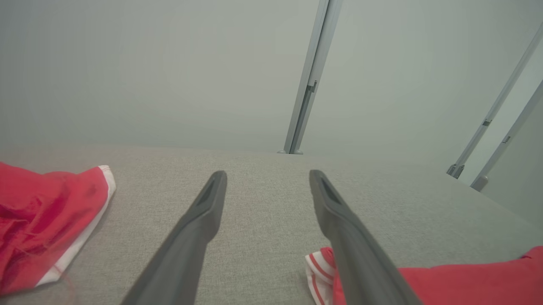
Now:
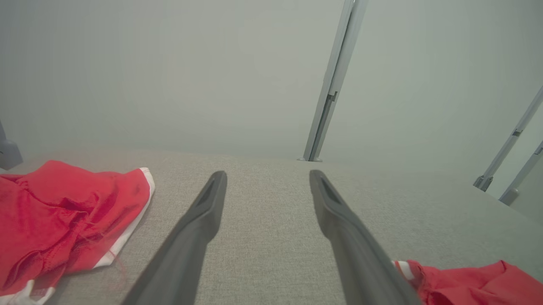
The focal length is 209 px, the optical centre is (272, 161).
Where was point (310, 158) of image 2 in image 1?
[291, 150]
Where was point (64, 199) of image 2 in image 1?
[1, 206]
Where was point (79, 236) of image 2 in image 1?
[16, 250]
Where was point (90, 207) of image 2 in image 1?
[32, 215]
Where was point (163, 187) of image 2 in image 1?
[126, 187]
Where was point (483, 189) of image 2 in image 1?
[456, 177]
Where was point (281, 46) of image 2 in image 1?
[257, 33]
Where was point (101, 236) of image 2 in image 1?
[44, 248]
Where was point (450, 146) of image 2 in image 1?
[425, 136]
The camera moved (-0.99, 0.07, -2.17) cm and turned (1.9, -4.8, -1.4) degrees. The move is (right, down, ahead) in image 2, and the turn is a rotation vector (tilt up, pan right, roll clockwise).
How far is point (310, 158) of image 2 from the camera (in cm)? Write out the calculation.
Same point in image 1: (291, 150)
Lens distortion: small
Corrected for the turn = (291, 150) rotated by (-1.9, 4.8, 1.4) degrees = (309, 158)
Parallax in x = 309 − 310 = -1 px, too small to triangulate
Estimated depth ≈ 84.2 cm
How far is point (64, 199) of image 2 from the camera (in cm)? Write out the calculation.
Same point in image 1: (1, 206)
Lens distortion: too large to triangulate
Estimated depth ≈ 19.4 cm
